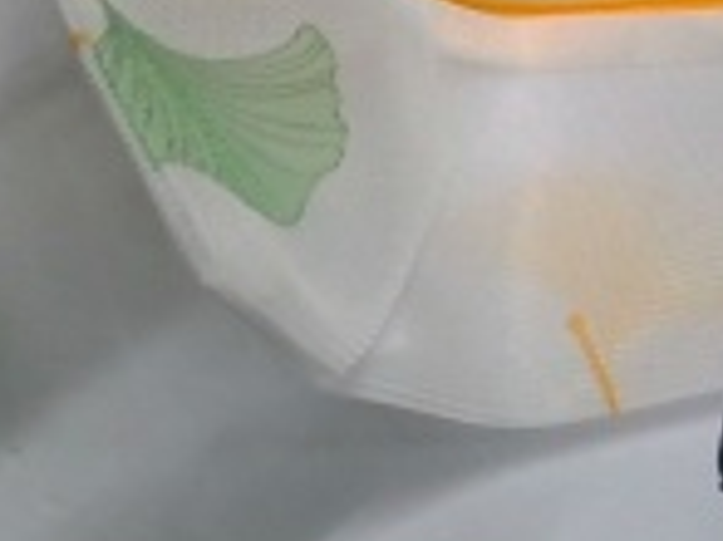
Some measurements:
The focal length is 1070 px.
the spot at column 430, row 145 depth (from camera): 18.3 centimeters.
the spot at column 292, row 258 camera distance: 16.7 centimeters.
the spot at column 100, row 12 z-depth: 17.6 centimeters.
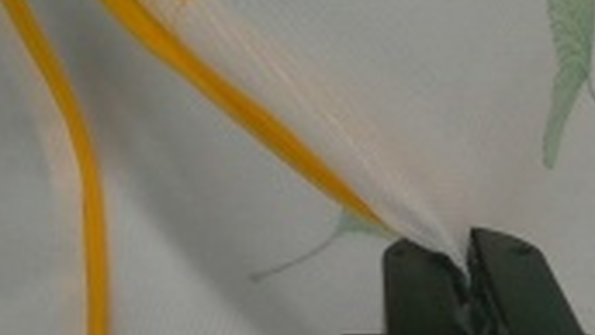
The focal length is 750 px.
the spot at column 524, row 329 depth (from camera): 8.2 centimeters.
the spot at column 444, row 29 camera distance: 24.4 centimeters.
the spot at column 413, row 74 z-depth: 23.9 centimeters.
